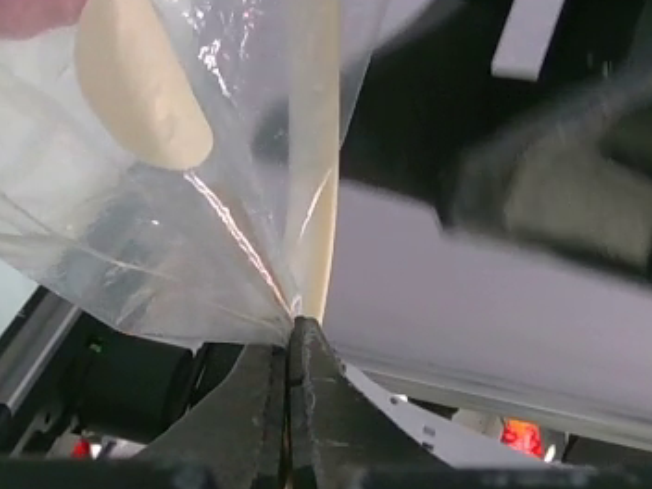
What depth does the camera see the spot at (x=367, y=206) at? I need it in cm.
71.8 cm.
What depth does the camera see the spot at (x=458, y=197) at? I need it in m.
0.144 m.
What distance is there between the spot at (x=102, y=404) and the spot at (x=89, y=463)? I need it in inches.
15.8 in.
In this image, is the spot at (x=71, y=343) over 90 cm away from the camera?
No.
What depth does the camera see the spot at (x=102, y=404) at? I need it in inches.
16.1 in.
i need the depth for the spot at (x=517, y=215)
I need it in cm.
14.1 cm.
